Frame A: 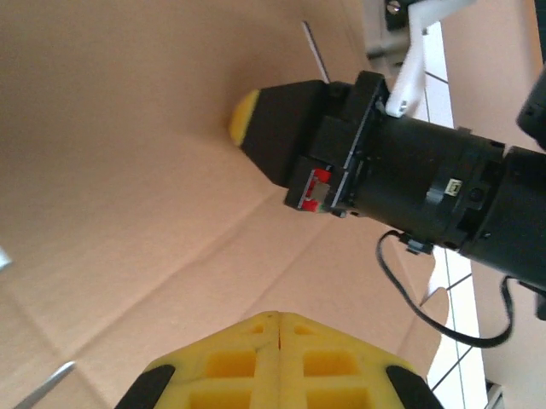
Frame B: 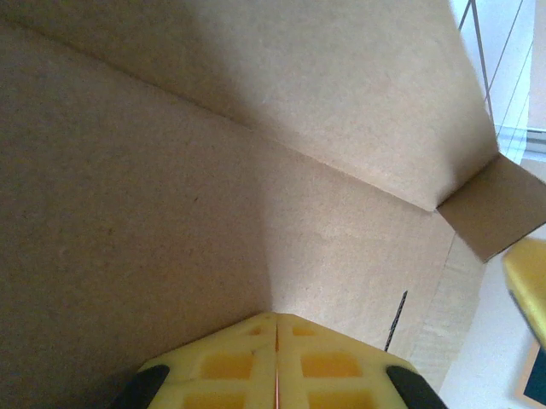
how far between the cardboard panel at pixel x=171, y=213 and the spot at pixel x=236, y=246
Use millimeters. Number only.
21
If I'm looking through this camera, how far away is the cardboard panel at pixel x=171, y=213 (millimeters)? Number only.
63
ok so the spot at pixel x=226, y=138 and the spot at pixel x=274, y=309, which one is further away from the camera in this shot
spot at pixel x=274, y=309
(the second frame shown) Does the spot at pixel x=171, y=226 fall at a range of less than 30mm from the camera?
no
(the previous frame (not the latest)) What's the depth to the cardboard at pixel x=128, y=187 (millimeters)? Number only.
180
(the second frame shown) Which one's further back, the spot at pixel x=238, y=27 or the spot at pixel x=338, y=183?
spot at pixel x=338, y=183
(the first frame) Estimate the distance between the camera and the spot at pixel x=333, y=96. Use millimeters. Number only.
174
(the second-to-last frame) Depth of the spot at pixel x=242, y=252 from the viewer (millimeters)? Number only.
225
